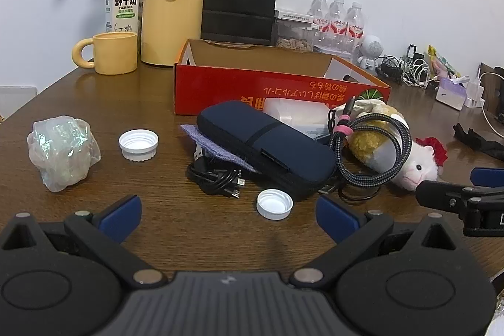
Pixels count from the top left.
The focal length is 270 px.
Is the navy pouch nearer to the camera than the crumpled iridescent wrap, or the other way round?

the crumpled iridescent wrap

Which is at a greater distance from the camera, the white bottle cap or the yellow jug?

the yellow jug

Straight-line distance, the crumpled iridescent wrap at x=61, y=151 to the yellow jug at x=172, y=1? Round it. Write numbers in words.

seventeen inches

